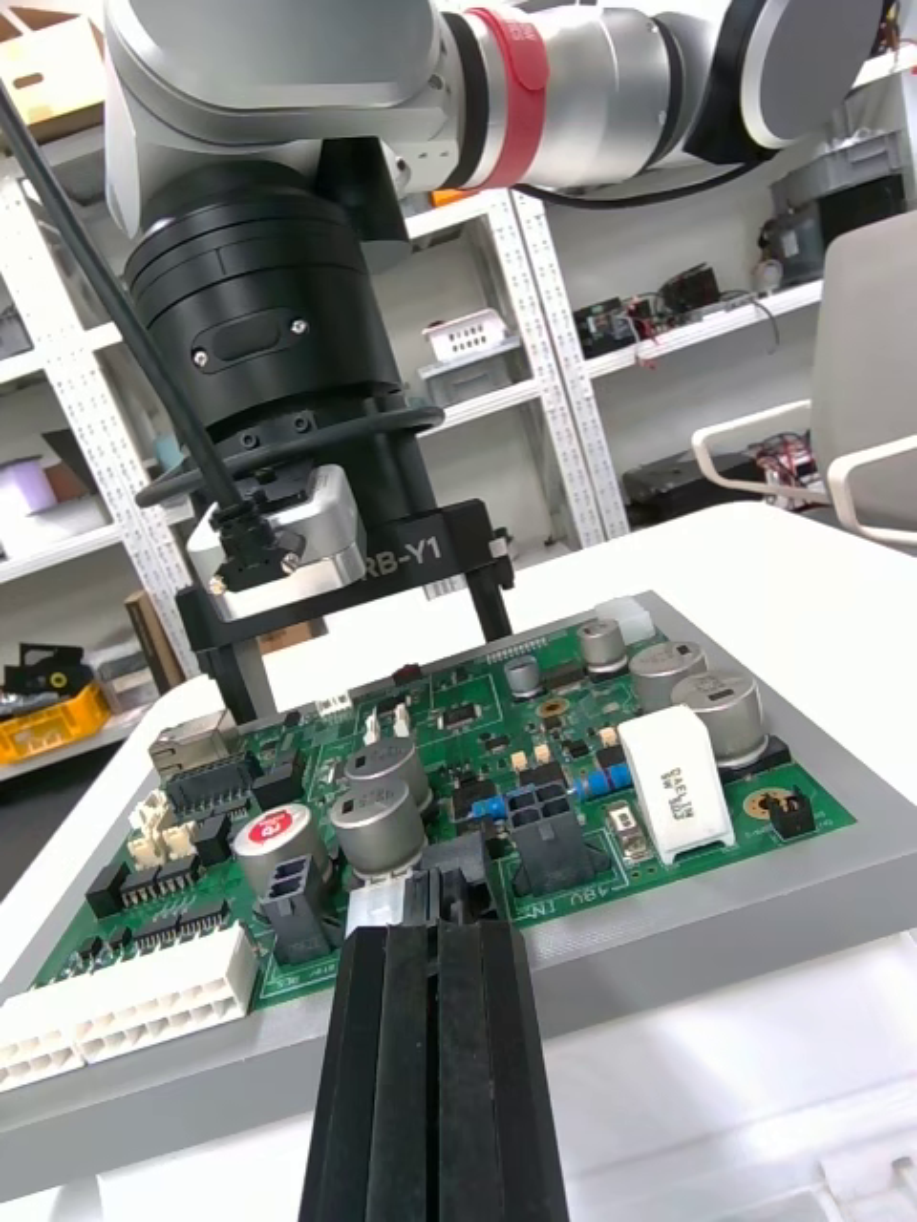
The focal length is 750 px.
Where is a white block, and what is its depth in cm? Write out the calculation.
Pixel: (673, 766)
Opposite edges: (656, 712), (697, 847)
Size in pixels = √((697 − 656)² + (847 − 712)²) = 141 px
Real size ≈ 2.7 cm
Depth = focal length × real size ÷ size in pixels = 750 × 2.7 ÷ 141 = 14.4 cm
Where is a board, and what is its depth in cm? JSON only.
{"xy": [323, 749], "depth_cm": 25.0}
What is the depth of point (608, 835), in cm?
16.1
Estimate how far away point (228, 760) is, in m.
0.237
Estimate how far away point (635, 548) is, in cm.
84.1
